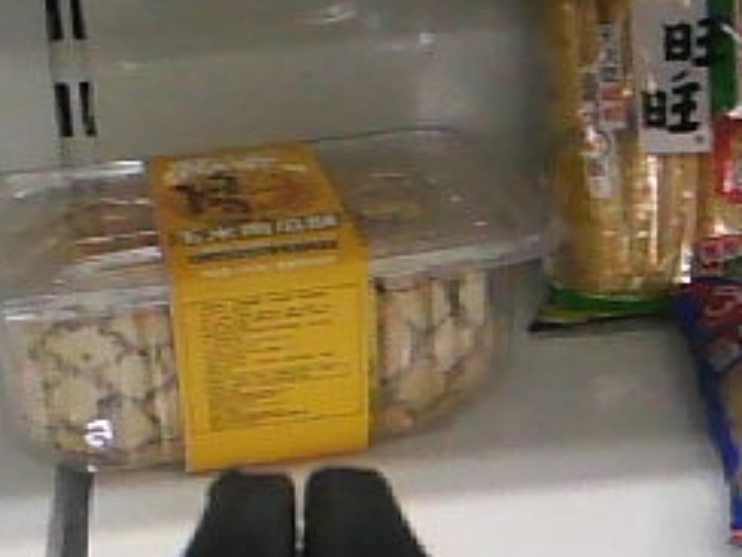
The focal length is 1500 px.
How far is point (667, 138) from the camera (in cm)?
67.4
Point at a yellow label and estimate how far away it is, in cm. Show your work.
Pixel: (256, 235)
Edges: (173, 316), (369, 289)
Size in the image = √((369 - 173)² + (316 - 289)²) = 198 px
True size ≈ 7.2 cm
Distance = focal length × true size / size in the image = 1500 × 7.2 / 198 = 54.5 cm
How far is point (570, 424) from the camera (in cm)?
60.2
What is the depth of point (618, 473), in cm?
56.4
